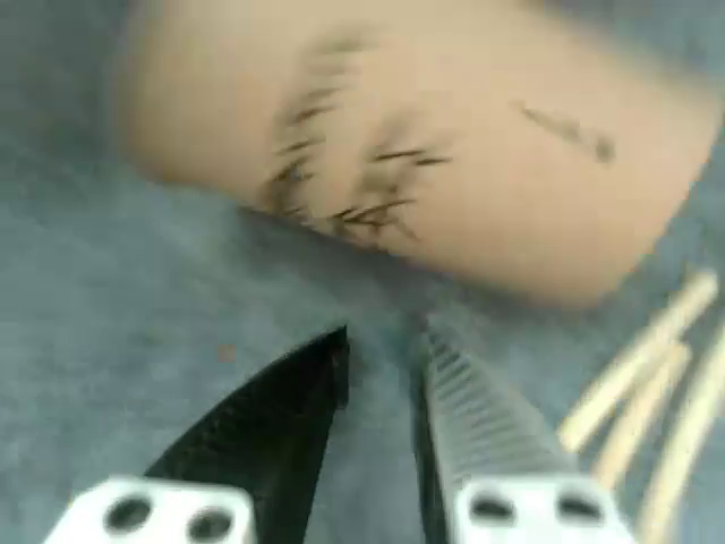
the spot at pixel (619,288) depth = 0.118 m.
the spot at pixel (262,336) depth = 0.129 m.
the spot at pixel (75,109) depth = 0.147 m.
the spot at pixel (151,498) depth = 0.074 m.
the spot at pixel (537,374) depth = 0.118 m.
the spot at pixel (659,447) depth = 0.113 m.
